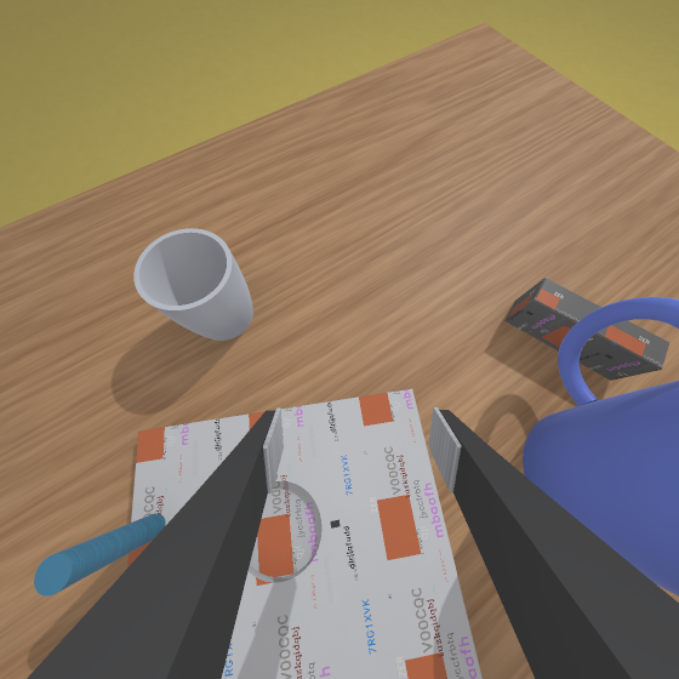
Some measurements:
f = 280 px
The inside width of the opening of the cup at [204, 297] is 0.046 meters.
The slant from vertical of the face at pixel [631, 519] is 4 deg.
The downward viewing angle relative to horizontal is 70 deg.
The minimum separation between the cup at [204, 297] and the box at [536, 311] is 0.183 meters.
